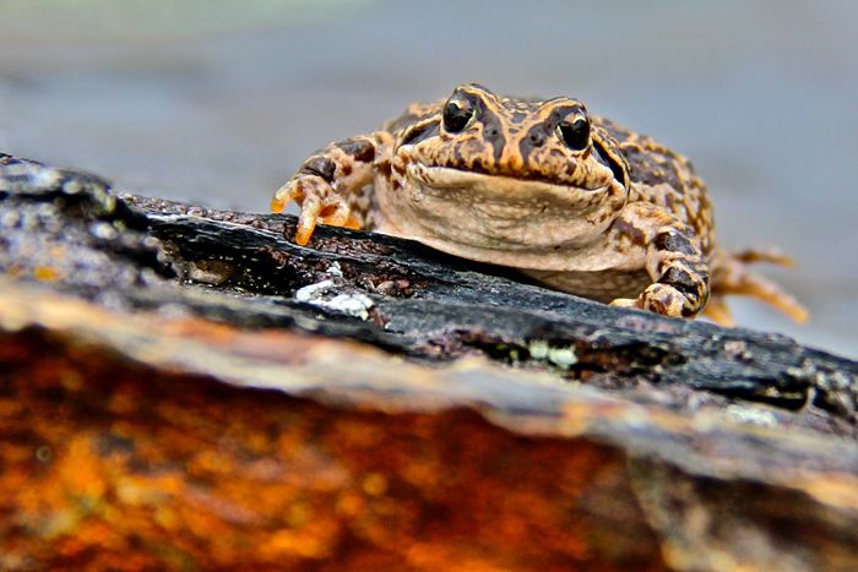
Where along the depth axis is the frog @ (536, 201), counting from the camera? about 129 mm
